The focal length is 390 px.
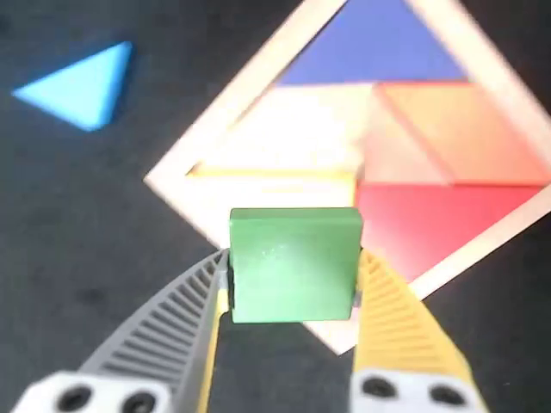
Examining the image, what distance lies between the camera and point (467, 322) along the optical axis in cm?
17.6

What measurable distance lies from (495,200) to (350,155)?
0.060 meters

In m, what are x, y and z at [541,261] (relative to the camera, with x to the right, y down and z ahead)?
(0.113, 0.025, 0.162)

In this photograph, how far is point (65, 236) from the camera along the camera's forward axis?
7.00 inches

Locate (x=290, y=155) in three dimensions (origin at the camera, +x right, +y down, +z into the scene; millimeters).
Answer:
(10, -18, 155)

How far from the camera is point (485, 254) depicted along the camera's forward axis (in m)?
0.163

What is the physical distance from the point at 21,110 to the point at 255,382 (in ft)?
0.539

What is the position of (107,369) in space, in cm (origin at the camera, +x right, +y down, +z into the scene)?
(-3.2, 3.4, 7.9)

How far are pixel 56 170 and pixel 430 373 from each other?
15.8 centimetres

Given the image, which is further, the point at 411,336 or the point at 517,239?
the point at 517,239

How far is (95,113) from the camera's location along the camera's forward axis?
156 mm

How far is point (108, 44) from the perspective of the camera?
0.479ft

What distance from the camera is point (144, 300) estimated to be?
18.7 cm

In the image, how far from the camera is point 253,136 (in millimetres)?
154

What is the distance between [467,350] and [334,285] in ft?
0.360

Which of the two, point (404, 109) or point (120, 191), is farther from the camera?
point (120, 191)

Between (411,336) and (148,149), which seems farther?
(148,149)

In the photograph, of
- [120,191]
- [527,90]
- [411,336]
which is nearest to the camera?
[411,336]

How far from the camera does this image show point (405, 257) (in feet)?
0.544

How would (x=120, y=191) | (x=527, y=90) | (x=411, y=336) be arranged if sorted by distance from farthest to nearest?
(x=120, y=191), (x=527, y=90), (x=411, y=336)

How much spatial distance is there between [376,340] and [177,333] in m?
0.045

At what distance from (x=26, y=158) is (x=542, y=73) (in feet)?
0.661

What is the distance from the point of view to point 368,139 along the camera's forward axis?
0.493 ft
